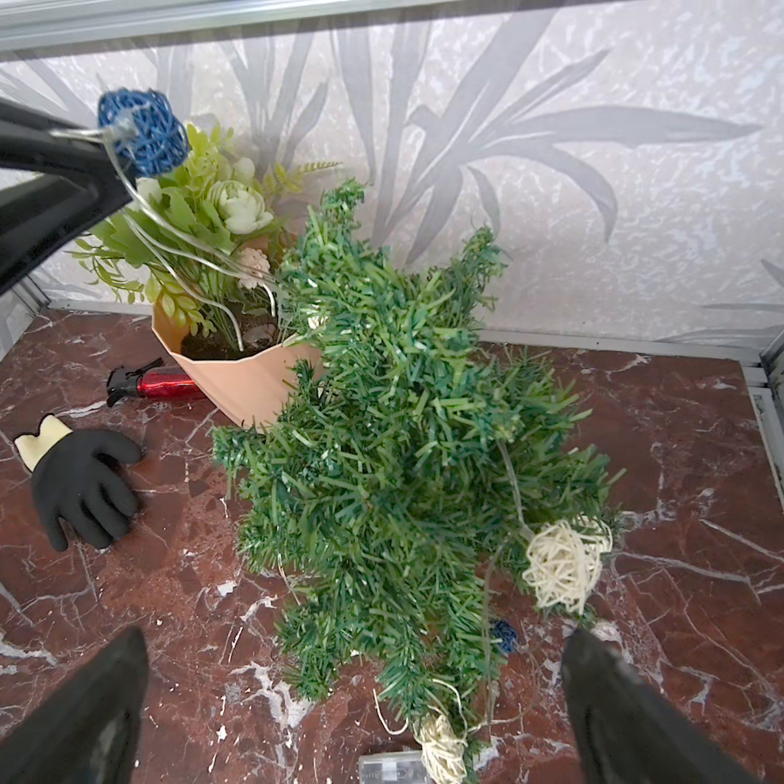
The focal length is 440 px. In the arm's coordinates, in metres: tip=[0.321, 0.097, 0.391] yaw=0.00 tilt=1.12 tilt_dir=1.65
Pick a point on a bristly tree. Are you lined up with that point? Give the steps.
Bristly tree: pixel (391, 433)
Going straight down, the gripper lands at: (413, 718)
Error right in the picture ≈ 0.008 m (measured parallel to the ground, though from here the point appears left of the landing spot)
Error up in the picture ≈ 0.085 m
Picture right, in the arm's axes = (cos(yaw), sin(yaw)) = (cos(0.00), sin(0.00)) = (1.000, 0.000)
Picture up, in the arm's axes = (-sin(yaw), cos(yaw)) = (0.000, 1.000)
Move = error right × picture right + error up × picture up = 0.008 × (1.000, 0.000) + 0.085 × (0.000, 1.000) = (0.008, 0.085) m
Target = tip + move = (0.321, 0.097) + (0.008, 0.085) = (0.329, 0.182) m
Length of the move = √(0.008² + 0.085²) = 0.085 m
Lined up (within 0.02 m)? 0.085 ≥ 0.02, so no
